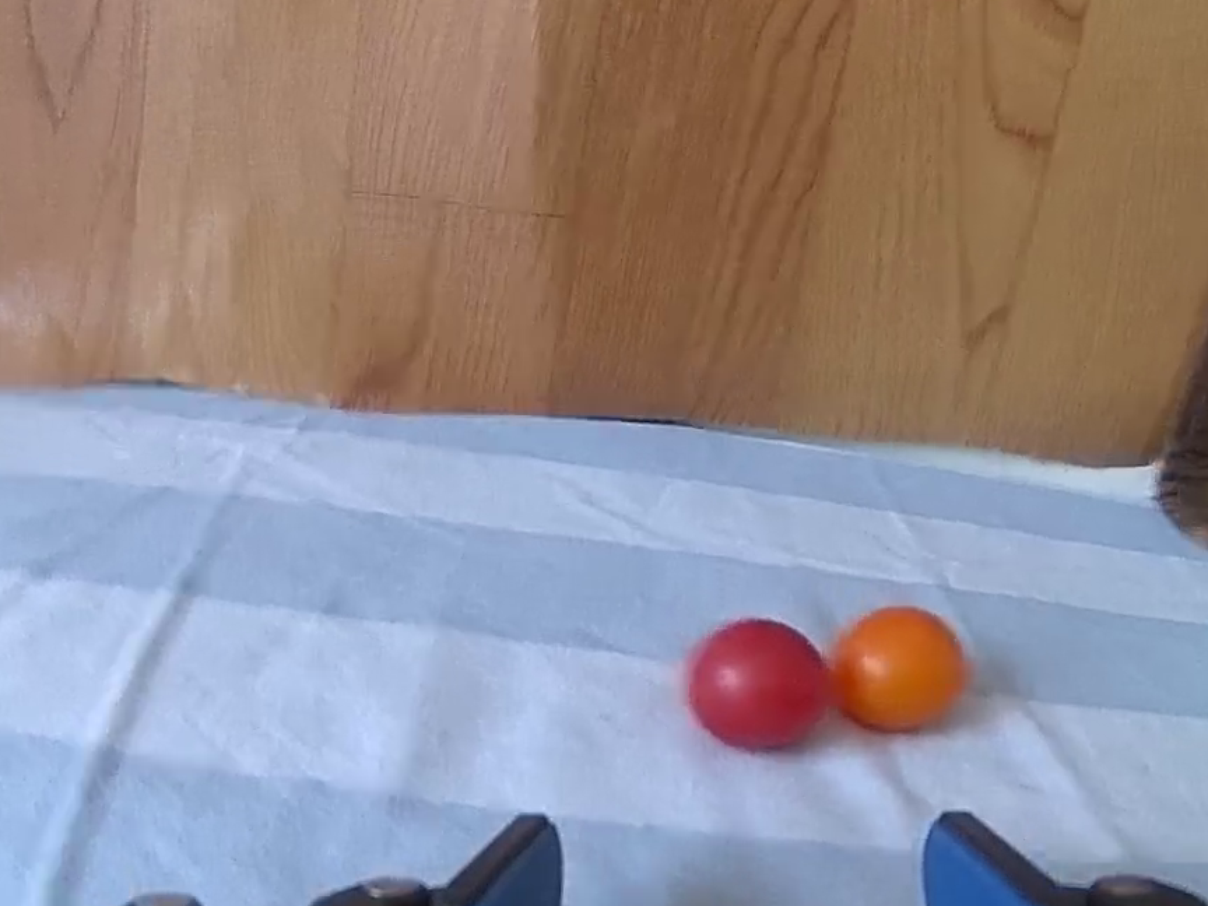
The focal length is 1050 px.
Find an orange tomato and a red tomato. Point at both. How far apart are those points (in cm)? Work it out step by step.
Orange tomato: at (899, 664), depth ~ 23.4 cm
Red tomato: at (759, 689), depth ~ 21.6 cm
Offset across the image ~ 3.2 cm
Depth offset = 23.4 - 21.6 = 1.8 cm
Straight-line distance = sqrt(offset across the image**2 + depth offset**2) = sqrt(3.2**2 + 1.8**2) = 3.7 cm
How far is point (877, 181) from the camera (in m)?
0.38
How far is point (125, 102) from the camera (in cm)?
31.0
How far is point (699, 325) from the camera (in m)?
0.39
